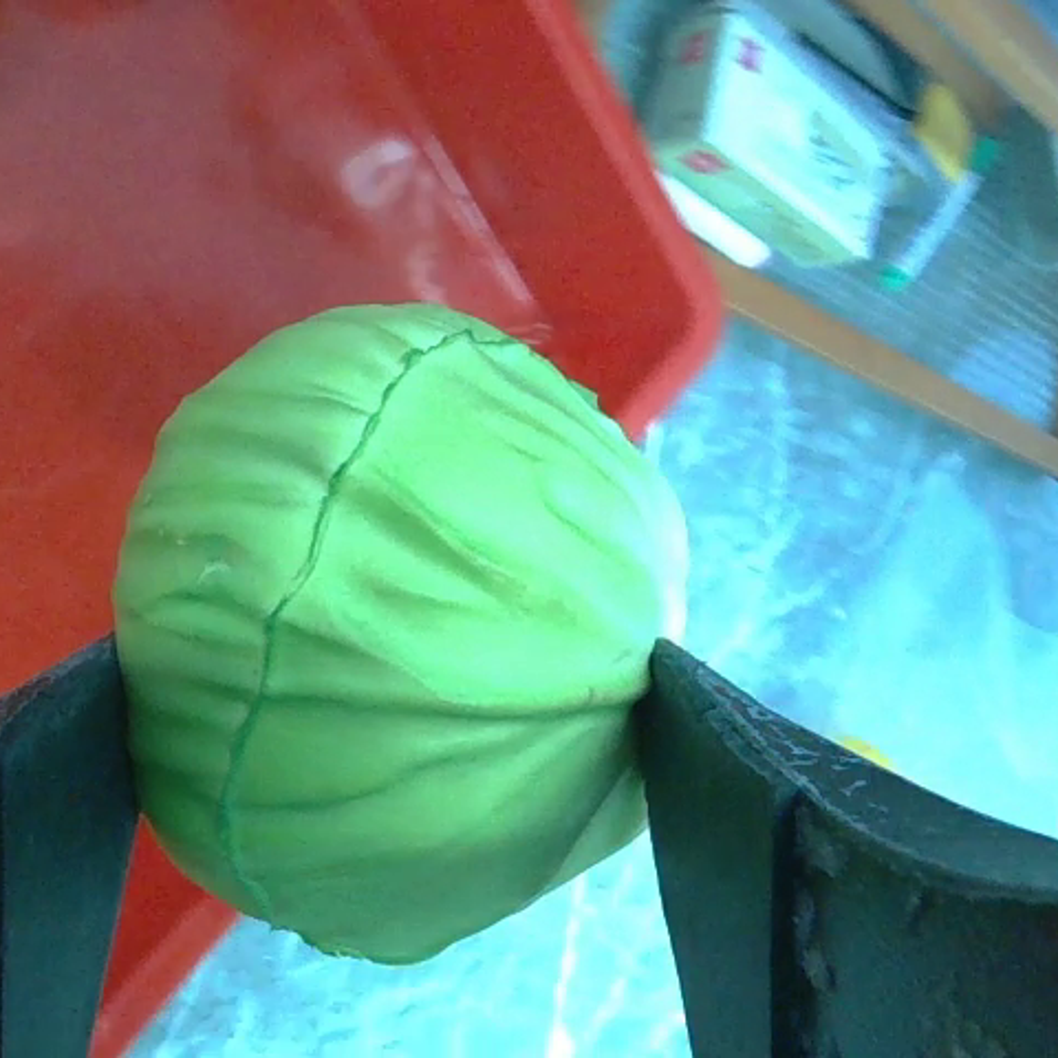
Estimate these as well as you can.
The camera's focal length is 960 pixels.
How far should the jaws open to grab the green toy cabbage at pixel (402, 578)?
7.1 cm
